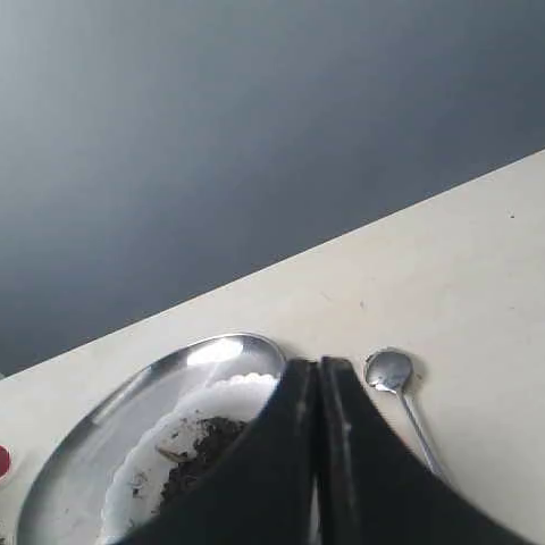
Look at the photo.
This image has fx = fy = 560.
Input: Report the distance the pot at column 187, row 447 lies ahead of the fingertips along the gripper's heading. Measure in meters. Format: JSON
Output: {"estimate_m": 0.21}
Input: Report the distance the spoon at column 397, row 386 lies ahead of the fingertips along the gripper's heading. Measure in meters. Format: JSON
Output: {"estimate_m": 0.26}
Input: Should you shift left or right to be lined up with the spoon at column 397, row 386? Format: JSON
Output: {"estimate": "right"}
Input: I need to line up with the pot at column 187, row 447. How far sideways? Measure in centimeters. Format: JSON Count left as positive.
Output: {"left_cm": 9}
